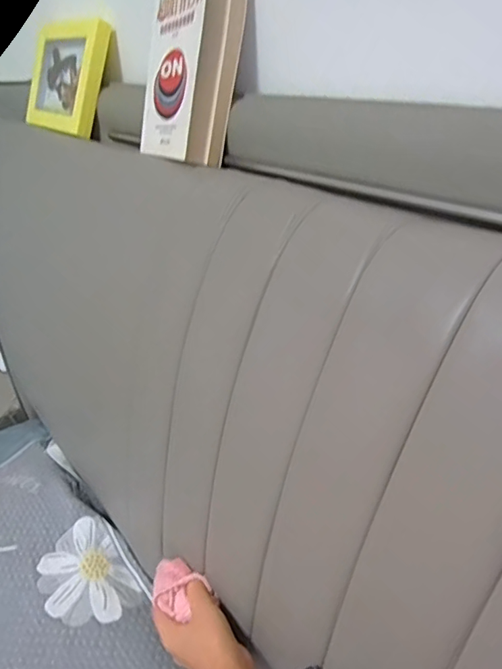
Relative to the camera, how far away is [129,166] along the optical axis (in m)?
0.577

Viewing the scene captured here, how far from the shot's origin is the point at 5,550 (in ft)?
2.135

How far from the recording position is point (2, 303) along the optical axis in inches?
33.82

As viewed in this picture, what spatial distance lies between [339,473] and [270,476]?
0.070 metres

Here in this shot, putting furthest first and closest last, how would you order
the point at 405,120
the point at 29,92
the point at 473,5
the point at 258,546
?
the point at 29,92
the point at 473,5
the point at 258,546
the point at 405,120

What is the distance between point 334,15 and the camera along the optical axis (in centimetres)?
68.8

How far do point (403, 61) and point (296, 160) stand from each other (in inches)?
15.27

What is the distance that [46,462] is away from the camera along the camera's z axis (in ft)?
2.621

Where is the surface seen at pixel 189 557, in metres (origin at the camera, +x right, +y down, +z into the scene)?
(-0.066, 0.239, 0.493)

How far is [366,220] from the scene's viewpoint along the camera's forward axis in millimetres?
350

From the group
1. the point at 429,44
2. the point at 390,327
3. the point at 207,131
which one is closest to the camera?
the point at 390,327

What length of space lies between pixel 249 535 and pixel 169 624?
0.145m

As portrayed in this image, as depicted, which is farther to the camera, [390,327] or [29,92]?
[29,92]

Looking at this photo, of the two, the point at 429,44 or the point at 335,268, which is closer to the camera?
the point at 335,268

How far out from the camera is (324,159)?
40.2 centimetres

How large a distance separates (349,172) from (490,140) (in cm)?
10.9

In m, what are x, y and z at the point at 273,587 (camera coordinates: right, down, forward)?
(0.019, 0.210, 0.383)

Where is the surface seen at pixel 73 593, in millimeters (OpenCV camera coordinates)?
(-231, 339, 601)

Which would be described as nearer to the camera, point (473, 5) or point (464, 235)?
point (464, 235)

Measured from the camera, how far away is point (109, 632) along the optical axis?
558mm

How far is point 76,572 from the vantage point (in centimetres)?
62.2

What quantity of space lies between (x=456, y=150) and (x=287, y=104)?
0.593 ft

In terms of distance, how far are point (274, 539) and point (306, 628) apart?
0.071m
